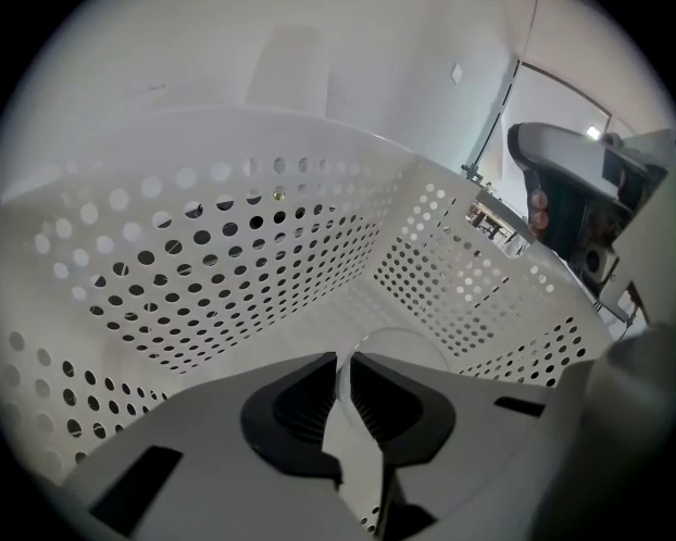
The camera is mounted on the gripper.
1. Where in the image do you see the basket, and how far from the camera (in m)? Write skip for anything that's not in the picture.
(210,276), 0.094 m
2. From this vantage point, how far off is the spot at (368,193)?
Estimated at 0.154 m.
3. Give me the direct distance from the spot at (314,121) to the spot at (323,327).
Estimated: 0.219 m.
